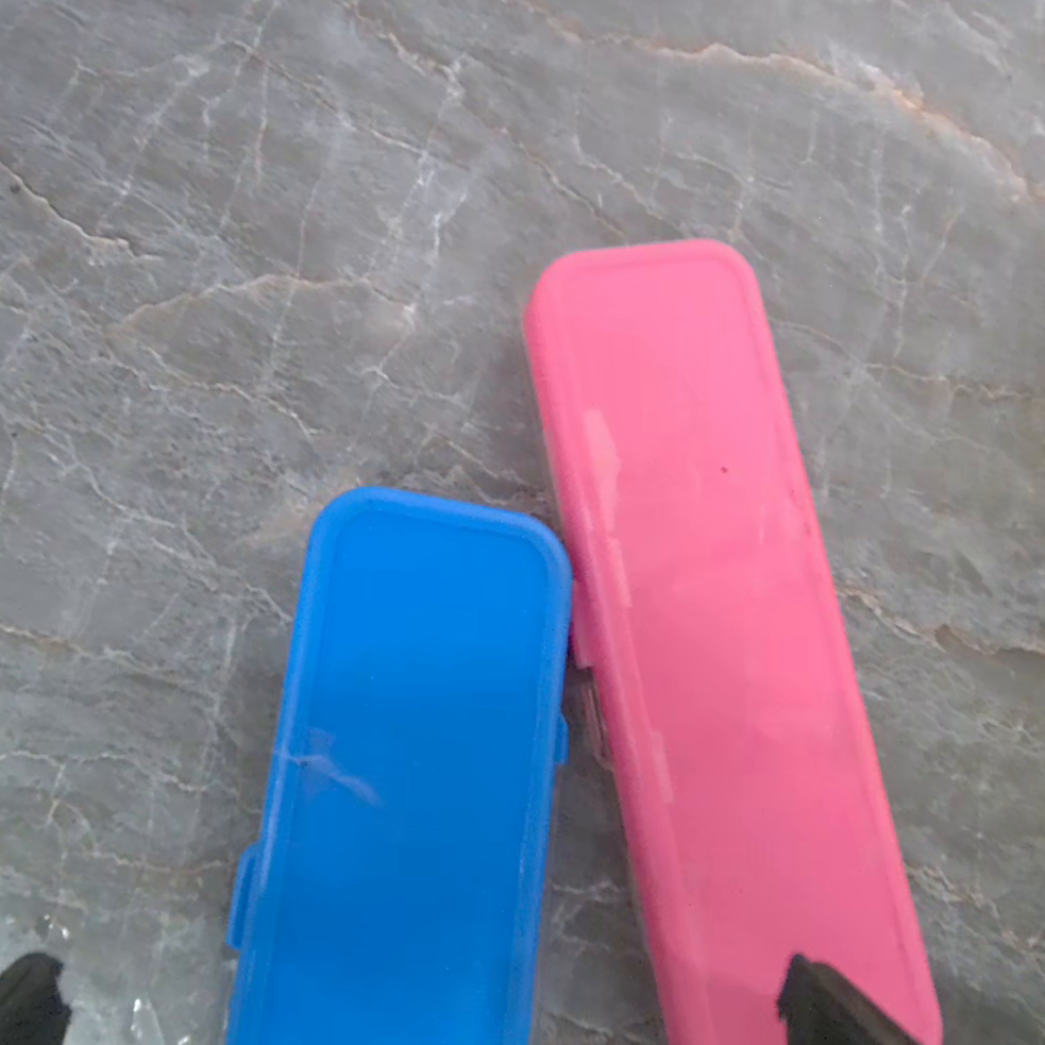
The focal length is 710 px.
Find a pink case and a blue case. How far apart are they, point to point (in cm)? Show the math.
Pink case: at (770, 872), depth ≈ 12.7 cm
Blue case: at (373, 819), depth ≈ 10.8 cm
Difference in the image plane ≈ 7.0 cm
Depth difference = 12.7 - 10.8 = 1.9 cm
Total distance = √(difference in the image plane² + depth difference²) = √(7.0² + 1.9²) = 7.3 cm
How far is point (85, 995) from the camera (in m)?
0.124
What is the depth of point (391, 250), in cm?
15.6
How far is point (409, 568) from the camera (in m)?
0.116
